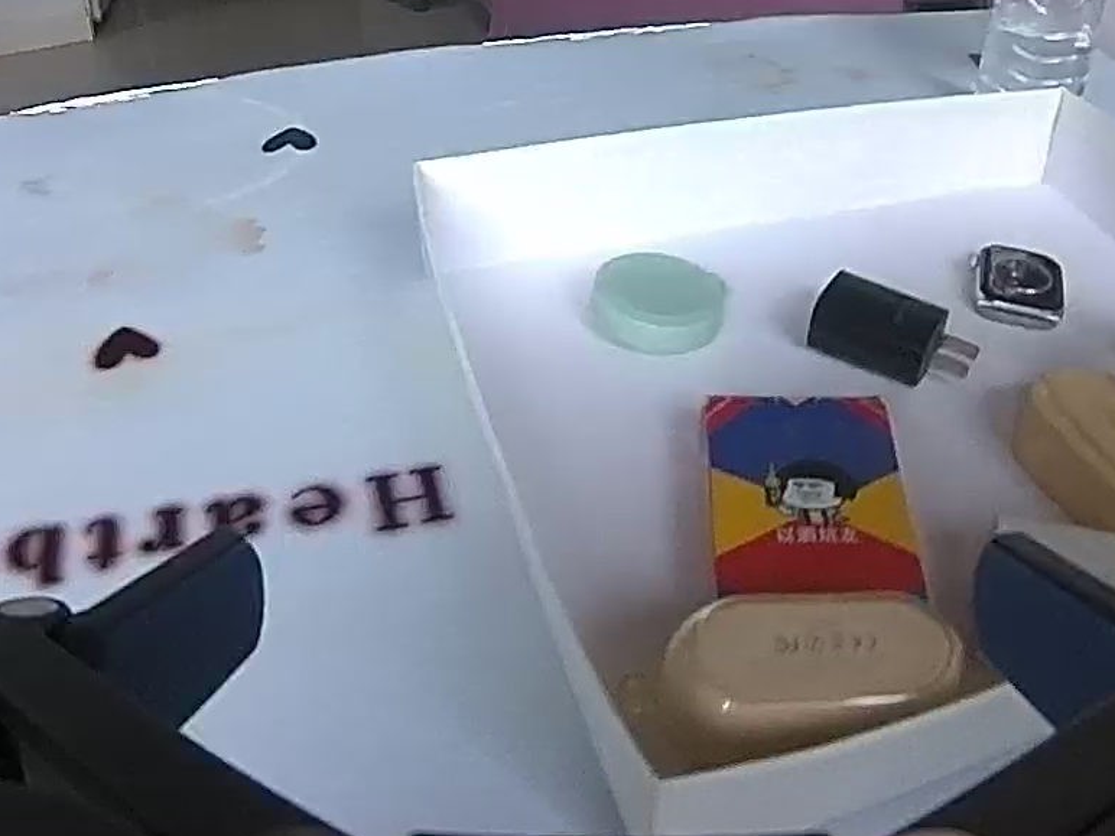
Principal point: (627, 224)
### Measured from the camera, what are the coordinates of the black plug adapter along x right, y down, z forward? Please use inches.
(3.5, 0.5, 14.1)

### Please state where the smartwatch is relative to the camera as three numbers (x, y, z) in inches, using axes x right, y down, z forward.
(6.2, -0.1, 15.7)

